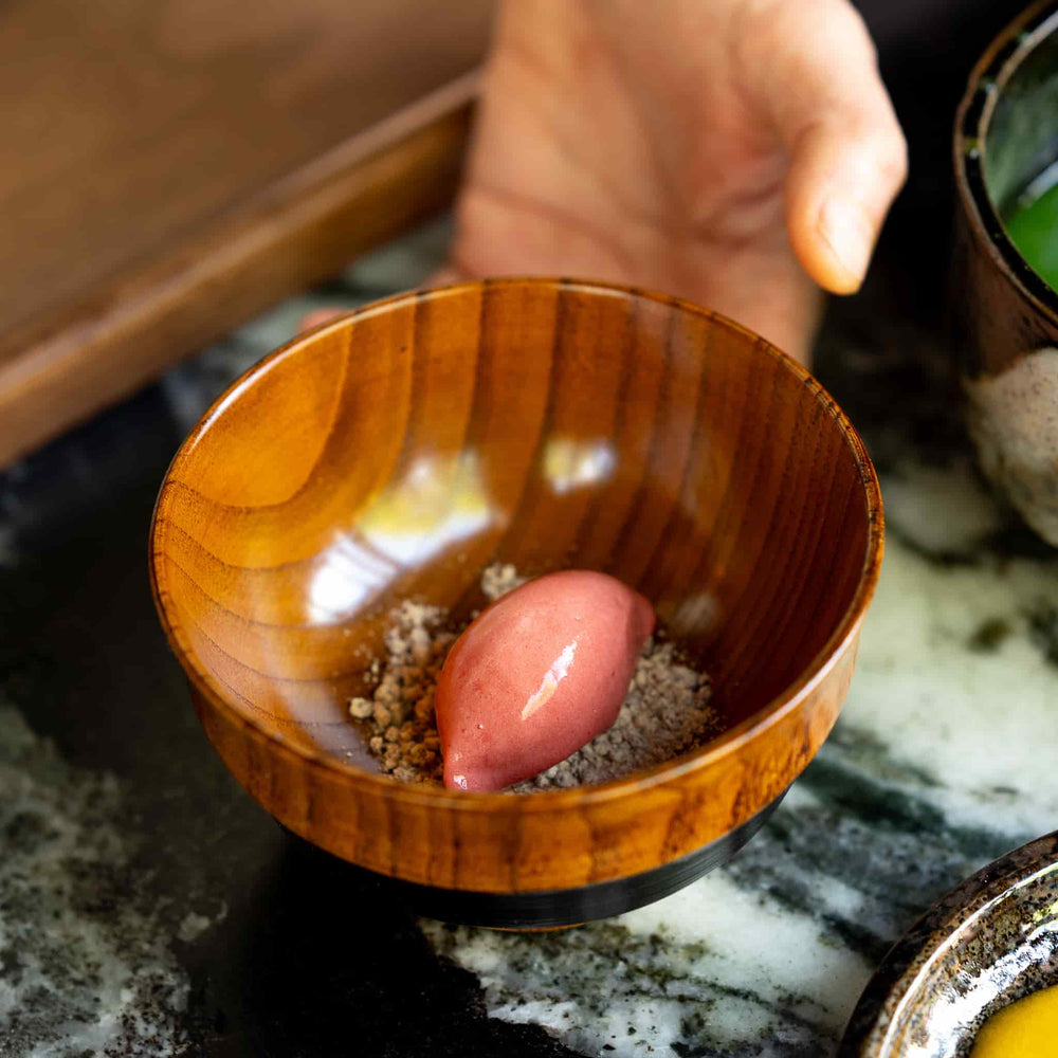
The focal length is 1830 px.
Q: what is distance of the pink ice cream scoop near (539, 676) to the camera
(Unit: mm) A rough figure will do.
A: 315
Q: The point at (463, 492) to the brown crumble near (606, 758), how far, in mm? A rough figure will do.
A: 75
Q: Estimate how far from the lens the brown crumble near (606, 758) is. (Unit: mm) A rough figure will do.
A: 319
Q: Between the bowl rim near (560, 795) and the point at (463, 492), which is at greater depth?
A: point at (463, 492)
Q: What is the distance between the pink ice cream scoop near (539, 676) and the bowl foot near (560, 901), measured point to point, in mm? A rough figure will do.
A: 45
